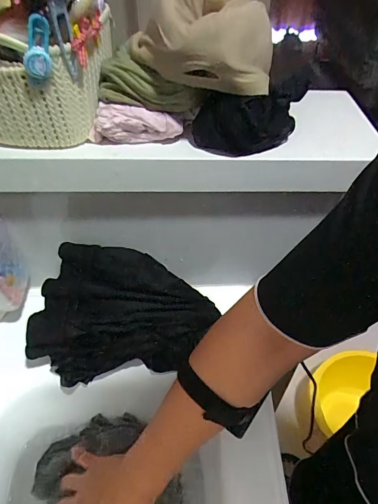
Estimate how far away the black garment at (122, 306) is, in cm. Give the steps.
Edge pixels: (28, 318), (219, 317)
Physical size ≈ 25.3 cm
Size in the image = √((219 − 28)² + (318 − 317)²) = 191 px
Focal length ≈ 360 px
Depth = focal length × physical size / size in the image = 360 × 25.3 / 191 = 47.7 cm
